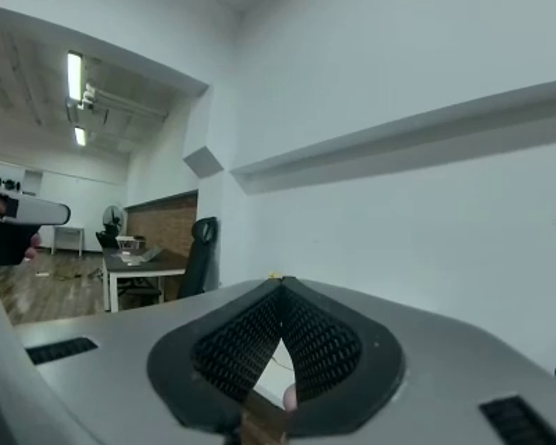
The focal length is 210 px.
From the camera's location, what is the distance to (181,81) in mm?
1217

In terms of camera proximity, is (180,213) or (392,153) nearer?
(392,153)

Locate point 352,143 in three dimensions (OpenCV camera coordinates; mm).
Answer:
(334, -340, 856)

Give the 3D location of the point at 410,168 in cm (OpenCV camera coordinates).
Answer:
(52.9, -19.3, 73.1)

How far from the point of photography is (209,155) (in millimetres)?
1283

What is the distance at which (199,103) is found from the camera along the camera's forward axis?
1.38 meters

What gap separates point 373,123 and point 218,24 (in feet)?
5.45

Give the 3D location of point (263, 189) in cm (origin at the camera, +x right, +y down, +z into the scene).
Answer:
(-9.4, -20.5, 132.5)

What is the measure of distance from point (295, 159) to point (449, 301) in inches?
36.97

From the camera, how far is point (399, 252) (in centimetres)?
77.3

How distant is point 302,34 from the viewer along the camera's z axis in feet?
2.95

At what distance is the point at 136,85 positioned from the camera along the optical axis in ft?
8.19

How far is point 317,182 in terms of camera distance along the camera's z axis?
1.04 metres

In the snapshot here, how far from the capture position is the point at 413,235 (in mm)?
736

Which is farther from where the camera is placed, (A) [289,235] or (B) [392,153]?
(A) [289,235]

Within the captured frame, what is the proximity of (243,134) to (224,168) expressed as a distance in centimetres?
26.2

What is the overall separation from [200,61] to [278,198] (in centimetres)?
116.3

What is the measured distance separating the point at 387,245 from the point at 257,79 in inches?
48.31

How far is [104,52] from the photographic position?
0.82 meters

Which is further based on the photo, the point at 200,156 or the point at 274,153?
the point at 200,156

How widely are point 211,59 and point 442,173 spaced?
167.6 centimetres

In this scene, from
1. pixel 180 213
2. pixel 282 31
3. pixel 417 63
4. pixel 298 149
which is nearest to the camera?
pixel 417 63

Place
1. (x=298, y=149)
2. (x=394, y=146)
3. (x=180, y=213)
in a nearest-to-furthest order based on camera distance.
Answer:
(x=394, y=146) < (x=298, y=149) < (x=180, y=213)
